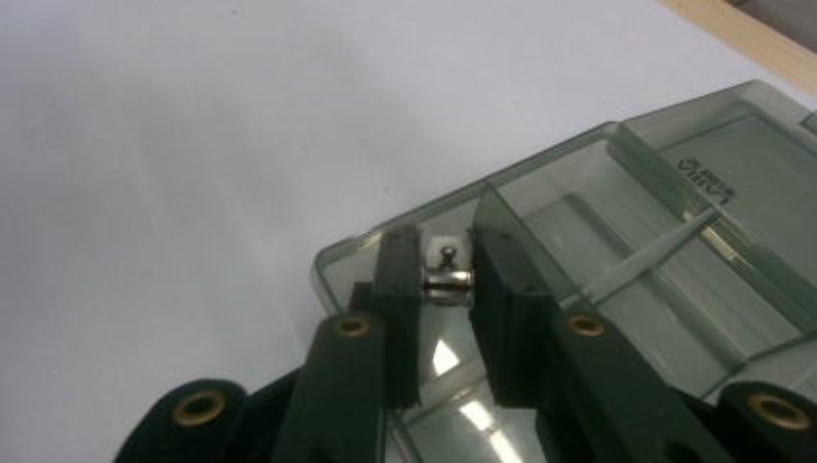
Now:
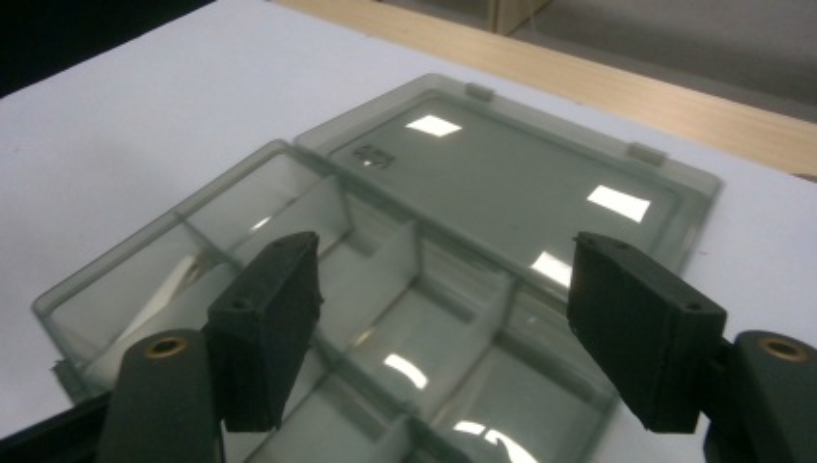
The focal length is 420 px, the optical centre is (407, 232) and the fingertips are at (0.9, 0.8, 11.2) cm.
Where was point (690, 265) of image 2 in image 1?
out of view
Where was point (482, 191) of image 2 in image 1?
out of view
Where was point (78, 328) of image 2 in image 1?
[343, 286]
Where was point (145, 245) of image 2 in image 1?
[442, 210]
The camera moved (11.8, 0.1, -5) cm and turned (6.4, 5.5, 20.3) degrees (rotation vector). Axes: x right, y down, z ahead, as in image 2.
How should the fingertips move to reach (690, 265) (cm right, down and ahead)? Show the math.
Match in image 1: out of view, so can't triangulate
Estimated depth ≈ 20.7 cm
Right of the camera ≈ 14.1 cm
Down from the camera ≈ 1.6 cm
Offset = (right, down, depth) - fingertips = (14.1, 1.6, 20.7) - (0.9, 0.8, 11.2) = (13.2, 0.8, 9.5) cm
Between the fingers? no
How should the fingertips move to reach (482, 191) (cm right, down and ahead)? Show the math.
Match in image 1: out of view, so can't triangulate
Estimated depth ≈ 24.5 cm
Right of the camera = (x - centre x) × depth / focal length = (482 - 407) × 24.5 / 420 = 4.4 cm
Down from the camera = (y - centre y) × depth / focal length = (191 - 232) × 24.5 / 420 = -2.4 cm
Offset = (right, down, depth) - fingertips = (4.4, -2.4, 24.5) - (0.9, 0.8, 11.2) = (3.5, -3.2, 13.3) cm
Between the fingers? no
